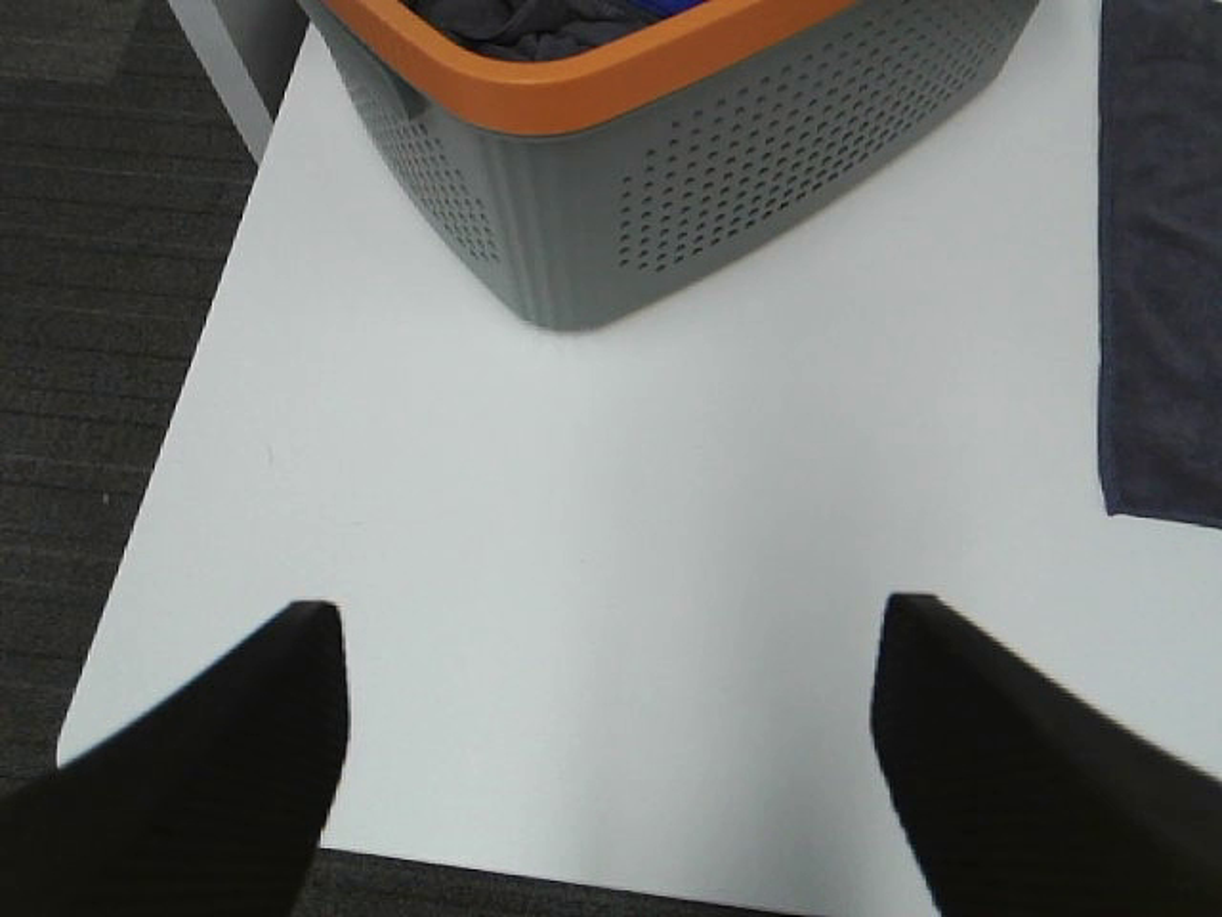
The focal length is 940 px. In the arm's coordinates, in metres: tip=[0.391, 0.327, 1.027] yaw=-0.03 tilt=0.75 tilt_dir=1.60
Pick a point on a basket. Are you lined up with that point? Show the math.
Basket: pixel (596, 180)
Spot straight below the gripper: (626, 756)
Gap right in the image ≈ -0.011 m
Gap up in the image ≈ 0.203 m
Image right, in the arm's axes = (cos(yaw), sin(yaw)) = (cos(-0.03), sin(-0.03)) = (1.000, -0.030)
Image up, in the arm's axes = (-sin(yaw), cos(yaw)) = (0.030, 1.000)
Move = gap right × image right + gap up × image up = -0.011 × (1.000, -0.030) + 0.203 × (0.030, 1.000) = (-0.005, 0.203) m
Target = tip + move = (0.391, 0.327) + (-0.005, 0.203) = (0.386, 0.530) m
Distance to move = √((-0.005)² + 0.203²) = 0.203 m
Lined up (within 0.02 m)? 0.203 ≥ 0.02, so no
